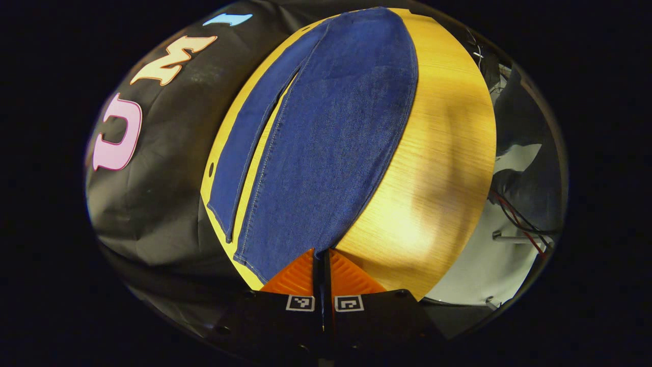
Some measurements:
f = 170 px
Which of these two is further from the camera: the wooden table @ (443, 153), the spot at (243, 86)?
Answer: The spot at (243, 86)
Quick one: depth of the spot at (243, 255), in m?
Answer: 0.237 m
Let me know the depth of the spot at (367, 206). Use m.
Answer: 0.135 m
Estimate the distance from the camera to the spot at (298, 299). Use m.
Answer: 0.063 m
I want to know how far the wooden table @ (443, 153) is from the spot at (243, 255). Use m.
Answer: 0.320 m
